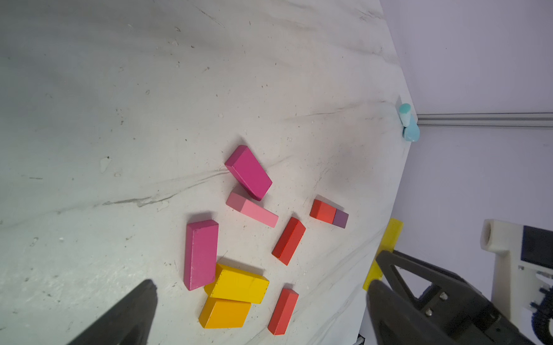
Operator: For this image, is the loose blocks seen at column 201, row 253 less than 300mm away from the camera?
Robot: Yep
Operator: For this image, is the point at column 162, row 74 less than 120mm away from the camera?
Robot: Nope
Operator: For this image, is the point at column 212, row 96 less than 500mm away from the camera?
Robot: Yep
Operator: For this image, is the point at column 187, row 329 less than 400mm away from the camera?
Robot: Yep
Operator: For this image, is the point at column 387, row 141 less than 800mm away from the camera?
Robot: Yep
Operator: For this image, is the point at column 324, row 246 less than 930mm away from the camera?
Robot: Yep
